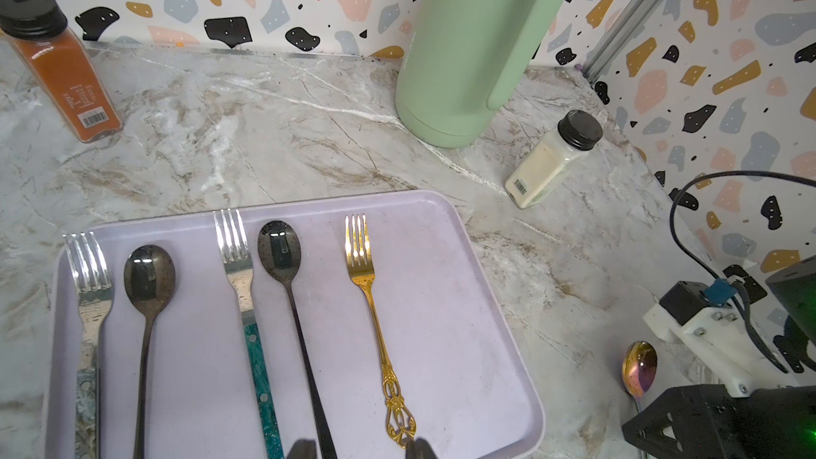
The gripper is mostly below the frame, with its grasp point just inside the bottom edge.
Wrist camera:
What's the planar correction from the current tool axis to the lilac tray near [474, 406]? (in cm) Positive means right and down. (9.7, 14.6)
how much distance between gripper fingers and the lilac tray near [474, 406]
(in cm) 22.7
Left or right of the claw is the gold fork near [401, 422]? right
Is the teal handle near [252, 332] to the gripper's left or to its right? left
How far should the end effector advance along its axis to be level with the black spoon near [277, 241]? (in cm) 21.1
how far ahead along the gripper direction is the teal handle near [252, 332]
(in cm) 15.4
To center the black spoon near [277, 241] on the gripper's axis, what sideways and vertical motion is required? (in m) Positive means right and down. (-0.082, 0.024)
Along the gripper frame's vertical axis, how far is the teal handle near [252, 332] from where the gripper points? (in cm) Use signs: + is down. 7.7
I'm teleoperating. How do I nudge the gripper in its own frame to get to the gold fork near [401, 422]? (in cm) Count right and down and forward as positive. (2.9, 14.1, 12.4)
